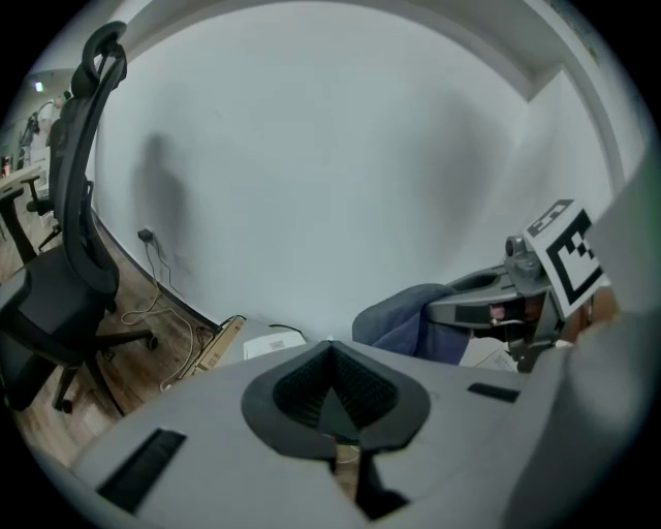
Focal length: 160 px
The nearer to the camera, of point (244, 187) and point (306, 145), is point (306, 145).
The nearer to the camera, of point (245, 151) and point (280, 343), is point (245, 151).
The camera sees point (252, 141) at a depth of 29.0 centimetres.
The vector from point (244, 187) to point (280, 343) has a length of 43.8 centimetres.
The camera sees point (352, 201) at a depth of 32.7 centimetres.
The depth of point (219, 164) is 32.5 centimetres.
